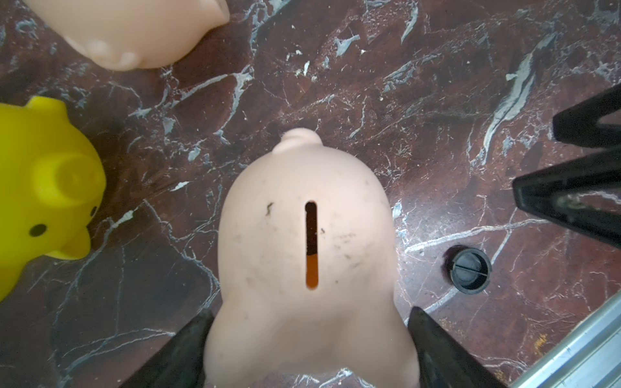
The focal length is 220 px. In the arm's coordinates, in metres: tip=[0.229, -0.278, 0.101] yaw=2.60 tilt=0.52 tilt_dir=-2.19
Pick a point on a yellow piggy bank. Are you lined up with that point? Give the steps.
Yellow piggy bank: at (52, 178)
Spot straight below the gripper: (305, 262)
Error right in the image ≈ -0.142 m
Error up in the image ≈ 0.060 m
Image right, in the arm's axes = (cos(yaw), sin(yaw)) = (cos(2.60), sin(2.60)) = (-0.857, 0.516)
Image up, in the arm's axes = (-sin(yaw), cos(yaw)) = (-0.516, -0.857)
Move = error right × image right + error up × image up = -0.142 × (-0.857, 0.516) + 0.060 × (-0.516, -0.857) = (0.091, -0.125) m
Target = tip + move = (0.229, -0.278) + (0.091, -0.125) = (0.320, -0.403) m
Length of the move = √(0.091² + (-0.125)²) = 0.155 m
Lined up (within 0.02 m)? 0.155 ≥ 0.02, so no
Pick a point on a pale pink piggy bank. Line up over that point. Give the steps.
Pale pink piggy bank: at (130, 34)
Spot straight below the gripper: (305, 262)
Error right in the image ≈ -0.102 m
Error up in the image ≈ 0.139 m
Image right, in the arm's axes = (cos(yaw), sin(yaw)) = (cos(2.60), sin(2.60)) = (-0.857, 0.516)
Image up, in the arm's axes = (-sin(yaw), cos(yaw)) = (-0.516, -0.857)
Move = error right × image right + error up × image up = -0.102 × (-0.857, 0.516) + 0.139 × (-0.516, -0.857) = (0.016, -0.172) m
Target = tip + move = (0.229, -0.278) + (0.016, -0.172) = (0.245, -0.450) m
Length of the move = √(0.016² + (-0.172)²) = 0.173 m
Lined up to begin with (within 0.02 m)? 0.173 ≥ 0.02, so no
